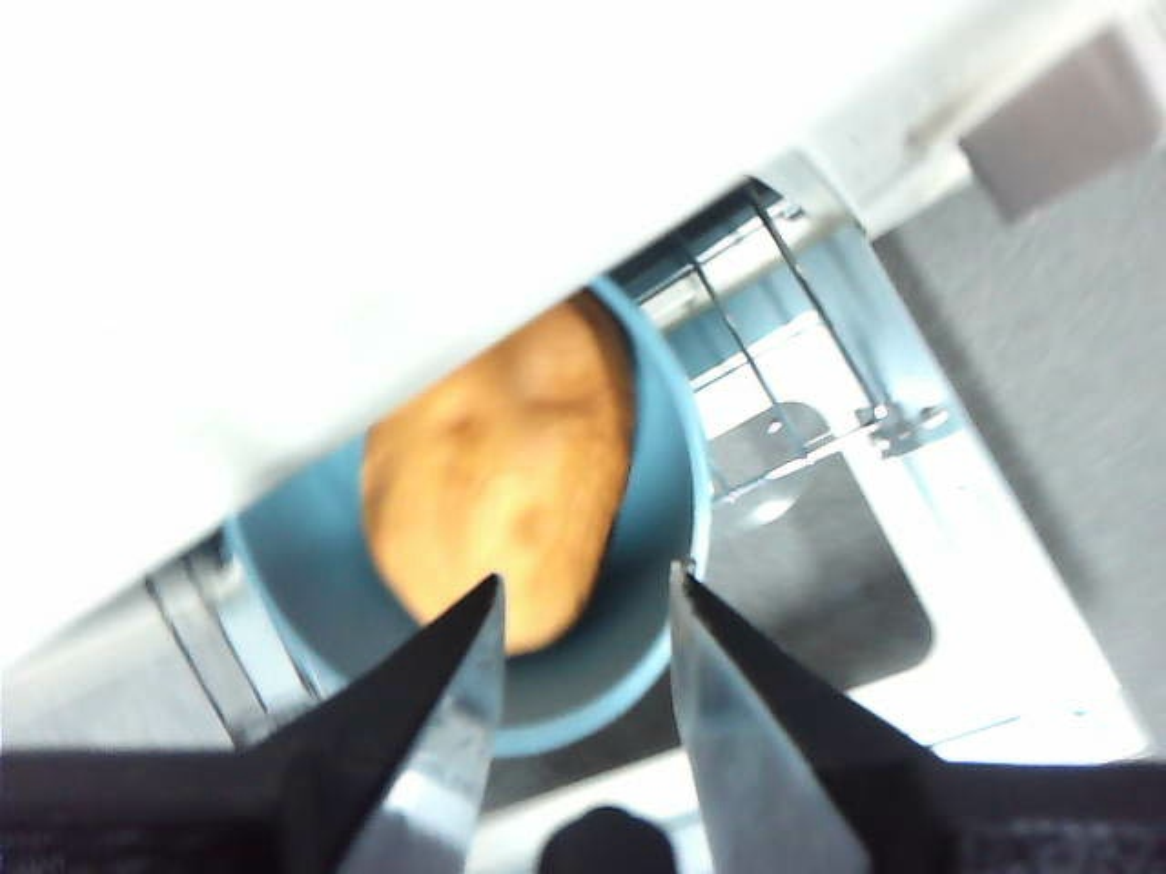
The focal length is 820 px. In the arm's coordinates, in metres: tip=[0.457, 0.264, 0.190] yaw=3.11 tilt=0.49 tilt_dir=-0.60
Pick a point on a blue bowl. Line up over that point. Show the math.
Blue bowl: at (664, 476)
Going straight down, the gripper lands at: (683, 535)
Offset right in the picture ≈ -0.008 m
Offset up in the picture ≈ 0.011 m
Picture right, in the arm's axes = (cos(yaw), sin(yaw)) = (cos(3.11), sin(3.11)) = (-1.000, 0.032)
Picture up, in the arm's axes = (-sin(yaw), cos(yaw)) = (-0.032, -1.000)
Move = offset right × picture right + offset up × picture up = -0.008 × (-1.000, 0.032) + 0.011 × (-0.032, -1.000) = (0.008, -0.011) m
Target = tip + move = (0.457, 0.264) + (0.008, -0.011) = (0.465, 0.253) m
Length of the move = √(0.008² + (-0.011)²) = 0.014 m
Lined up before moving (within 0.02 m)? 0.014 < 0.02, so yes
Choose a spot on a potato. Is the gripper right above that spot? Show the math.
Potato: at (501, 490)
Going straight down, the gripper lands at: (683, 535)
Offset right in the picture ≈ -0.034 m
Offset up in the picture ≈ 0.010 m
Picture right, in the arm's axes = (cos(yaw), sin(yaw)) = (cos(3.11), sin(3.11)) = (-1.000, 0.032)
Picture up, in the arm's axes = (-sin(yaw), cos(yaw)) = (-0.032, -1.000)
Move = offset right × picture right + offset up × picture up = -0.034 × (-1.000, 0.032) + 0.010 × (-0.032, -1.000) = (0.034, -0.011) m
Target = tip + move = (0.457, 0.264) + (0.034, -0.011) = (0.491, 0.253) m
Length of the move = √(0.034² + (-0.011)²) = 0.036 m
Lined up (within 0.02 m)? 0.036 ≥ 0.02, so no
